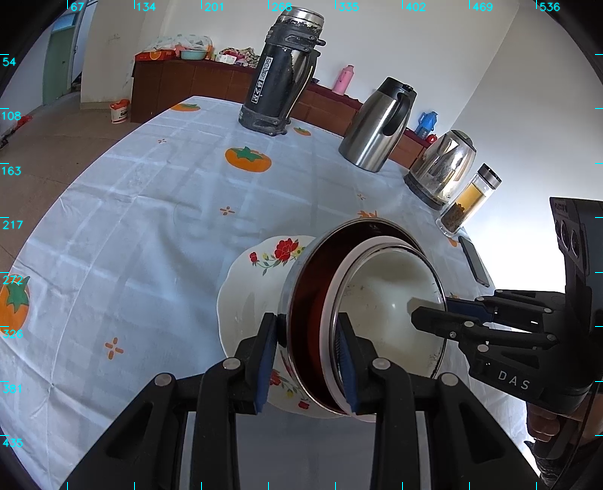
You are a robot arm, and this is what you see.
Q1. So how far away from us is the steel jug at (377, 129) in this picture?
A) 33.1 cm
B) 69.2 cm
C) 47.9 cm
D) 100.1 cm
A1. C)

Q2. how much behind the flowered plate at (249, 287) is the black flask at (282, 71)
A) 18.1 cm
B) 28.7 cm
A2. A)

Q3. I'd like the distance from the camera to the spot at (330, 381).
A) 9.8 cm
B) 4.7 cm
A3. A)

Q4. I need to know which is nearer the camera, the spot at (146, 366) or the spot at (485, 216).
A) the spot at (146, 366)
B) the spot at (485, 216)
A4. A)

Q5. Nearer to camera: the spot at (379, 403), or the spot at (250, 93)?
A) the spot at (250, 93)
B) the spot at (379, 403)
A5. B)

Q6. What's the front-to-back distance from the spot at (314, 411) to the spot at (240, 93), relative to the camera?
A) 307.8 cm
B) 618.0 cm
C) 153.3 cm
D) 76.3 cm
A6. C)

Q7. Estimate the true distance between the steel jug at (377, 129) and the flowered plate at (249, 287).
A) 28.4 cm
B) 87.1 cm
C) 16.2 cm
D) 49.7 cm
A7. D)

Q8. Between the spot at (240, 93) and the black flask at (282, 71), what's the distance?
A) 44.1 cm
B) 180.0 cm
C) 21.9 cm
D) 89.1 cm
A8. B)

